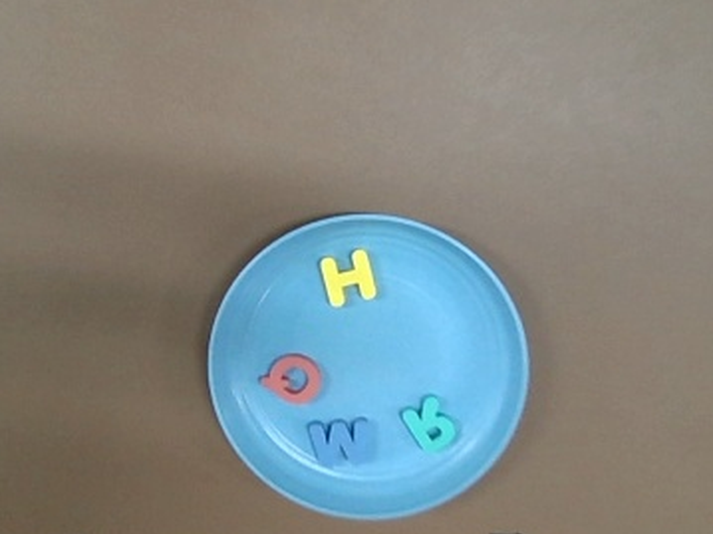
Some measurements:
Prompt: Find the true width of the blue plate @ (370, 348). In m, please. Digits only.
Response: 0.195

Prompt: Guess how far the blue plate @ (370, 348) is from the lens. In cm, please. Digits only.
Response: 48.8

